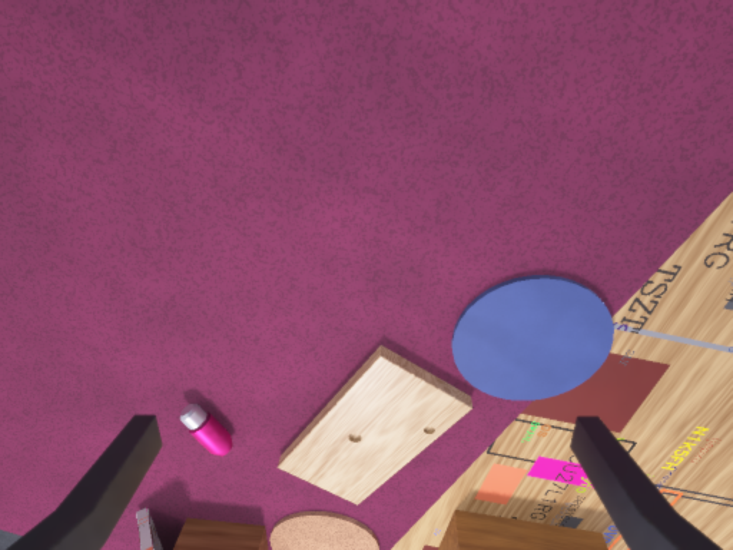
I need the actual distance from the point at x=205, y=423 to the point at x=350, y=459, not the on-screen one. Roughly 4.1 inches
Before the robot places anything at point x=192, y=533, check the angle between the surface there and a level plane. Roughly 90 deg
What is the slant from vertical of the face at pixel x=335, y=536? Roughly 90 deg
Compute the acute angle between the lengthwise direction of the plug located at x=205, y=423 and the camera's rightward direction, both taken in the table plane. Roughly 62 deg
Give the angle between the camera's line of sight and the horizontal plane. Roughly 59 deg
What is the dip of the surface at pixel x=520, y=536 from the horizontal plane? Roughly 90 deg
